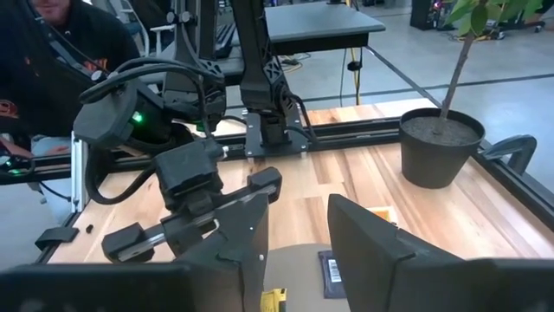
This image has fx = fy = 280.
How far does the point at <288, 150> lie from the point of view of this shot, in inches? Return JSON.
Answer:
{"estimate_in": 21.9}
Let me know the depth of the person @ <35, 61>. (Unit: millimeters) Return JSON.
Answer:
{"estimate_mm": 447}
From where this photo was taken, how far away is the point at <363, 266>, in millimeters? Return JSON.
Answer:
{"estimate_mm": 75}
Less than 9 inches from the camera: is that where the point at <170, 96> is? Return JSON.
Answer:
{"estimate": false}
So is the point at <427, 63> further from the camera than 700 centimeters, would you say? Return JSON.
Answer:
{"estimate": false}
